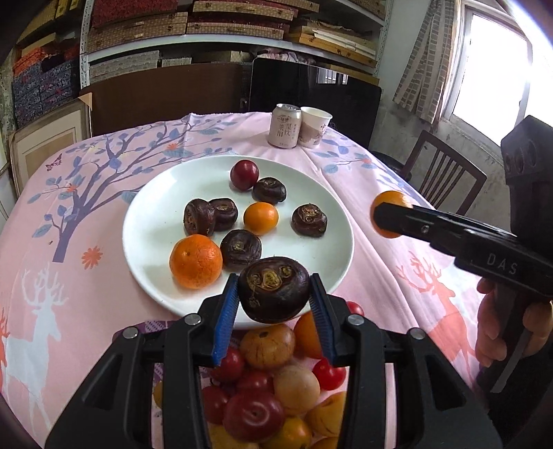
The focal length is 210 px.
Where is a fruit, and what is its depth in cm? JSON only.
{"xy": [273, 286], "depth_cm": 10.7}
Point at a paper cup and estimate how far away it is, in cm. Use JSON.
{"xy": [315, 119], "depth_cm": 40.6}
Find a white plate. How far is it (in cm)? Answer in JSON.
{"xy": [152, 226], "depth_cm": 21.6}
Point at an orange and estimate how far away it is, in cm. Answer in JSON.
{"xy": [196, 259], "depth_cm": 16.1}
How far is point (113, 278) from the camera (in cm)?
17.3
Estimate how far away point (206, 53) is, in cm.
85.2
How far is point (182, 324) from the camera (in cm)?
7.2
